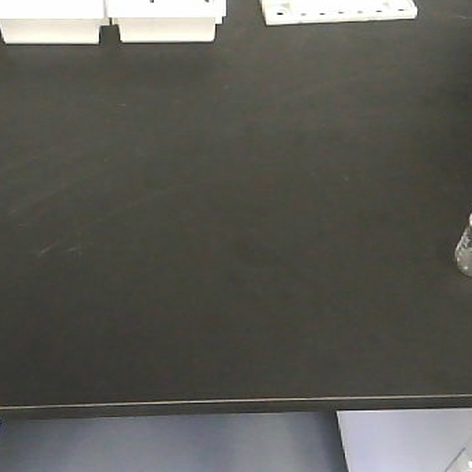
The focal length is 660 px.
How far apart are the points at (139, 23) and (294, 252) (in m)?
0.410
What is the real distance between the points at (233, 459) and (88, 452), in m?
0.294
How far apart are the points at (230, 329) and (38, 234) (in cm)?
22.6
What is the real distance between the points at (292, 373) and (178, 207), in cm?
23.0
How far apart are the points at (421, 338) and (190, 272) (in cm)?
22.8
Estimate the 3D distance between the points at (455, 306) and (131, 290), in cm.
31.3
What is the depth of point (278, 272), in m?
0.652
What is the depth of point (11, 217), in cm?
69.6
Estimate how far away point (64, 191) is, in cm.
72.7
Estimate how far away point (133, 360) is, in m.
0.590
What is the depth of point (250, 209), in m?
0.710
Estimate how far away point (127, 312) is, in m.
0.625
